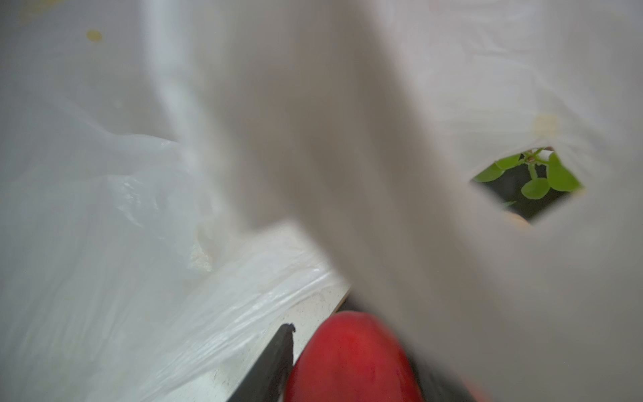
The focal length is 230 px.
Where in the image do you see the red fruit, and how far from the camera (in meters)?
(350, 362), 0.077 meters

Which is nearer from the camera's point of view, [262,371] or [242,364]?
[262,371]

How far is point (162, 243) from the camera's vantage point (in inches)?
7.71

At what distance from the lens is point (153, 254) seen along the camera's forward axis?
19.4 cm

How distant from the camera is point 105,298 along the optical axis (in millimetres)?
185

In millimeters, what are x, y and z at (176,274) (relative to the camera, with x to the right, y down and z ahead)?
(-126, 57, 184)

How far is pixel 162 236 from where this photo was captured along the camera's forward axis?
0.650ft

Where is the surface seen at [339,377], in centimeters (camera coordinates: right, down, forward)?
(0.3, 5.4, 7.4)

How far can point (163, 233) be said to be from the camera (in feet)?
0.652

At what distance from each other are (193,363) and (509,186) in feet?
0.830

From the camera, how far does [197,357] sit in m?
0.162

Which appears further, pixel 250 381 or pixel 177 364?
pixel 177 364

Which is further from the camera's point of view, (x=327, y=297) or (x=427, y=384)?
(x=327, y=297)

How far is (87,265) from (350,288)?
23.1 cm

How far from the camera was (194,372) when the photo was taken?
15.9 centimetres

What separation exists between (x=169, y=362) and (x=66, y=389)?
7.8 cm

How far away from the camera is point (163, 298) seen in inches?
7.06

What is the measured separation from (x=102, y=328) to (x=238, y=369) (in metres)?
0.117
